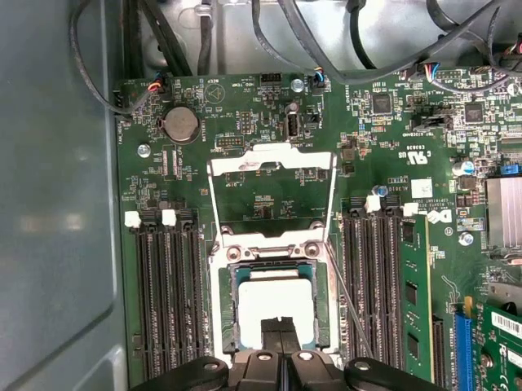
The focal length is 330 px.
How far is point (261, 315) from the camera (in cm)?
18.6
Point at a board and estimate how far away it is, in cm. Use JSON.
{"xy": [397, 133], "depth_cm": 19.9}
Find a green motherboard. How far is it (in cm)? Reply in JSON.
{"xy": [409, 220], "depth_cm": 18.2}
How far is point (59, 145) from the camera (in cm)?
14.1
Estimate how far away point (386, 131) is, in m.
0.20
